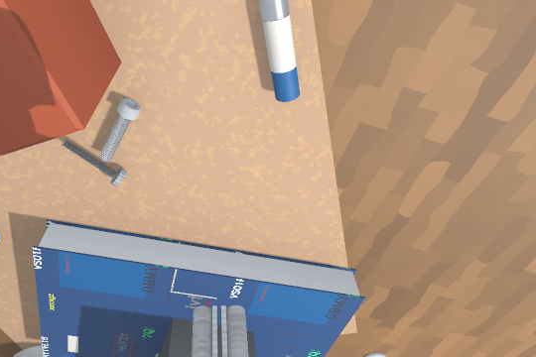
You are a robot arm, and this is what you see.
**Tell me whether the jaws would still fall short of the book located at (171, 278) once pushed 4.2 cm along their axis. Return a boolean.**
true

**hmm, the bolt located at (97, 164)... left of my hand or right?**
Going by the photo, left.

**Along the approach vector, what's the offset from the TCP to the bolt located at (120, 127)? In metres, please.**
I'd say 0.10 m.

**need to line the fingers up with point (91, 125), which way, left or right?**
Point (91, 125)? left.

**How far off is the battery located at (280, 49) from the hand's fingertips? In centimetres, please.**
That's about 10 cm.

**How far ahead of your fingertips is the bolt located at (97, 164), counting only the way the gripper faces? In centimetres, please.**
Something like 10 cm.

